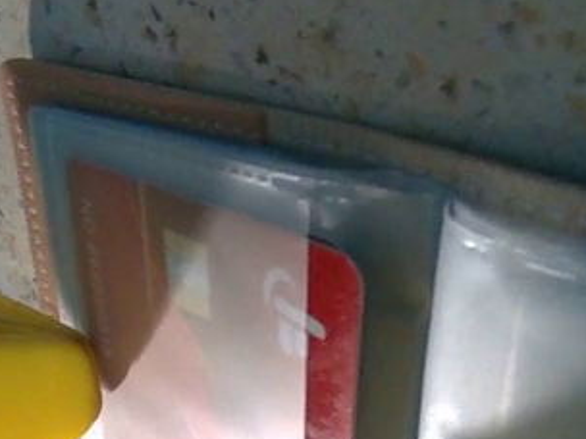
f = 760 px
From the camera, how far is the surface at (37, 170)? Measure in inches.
About 4.8in.
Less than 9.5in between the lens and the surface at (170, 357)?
Yes.
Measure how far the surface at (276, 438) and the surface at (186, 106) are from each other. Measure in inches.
About 1.8in.
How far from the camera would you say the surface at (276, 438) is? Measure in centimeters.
About 10.2cm.
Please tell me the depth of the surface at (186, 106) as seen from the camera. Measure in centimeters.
About 10.0cm.
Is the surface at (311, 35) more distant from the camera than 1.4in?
Yes.
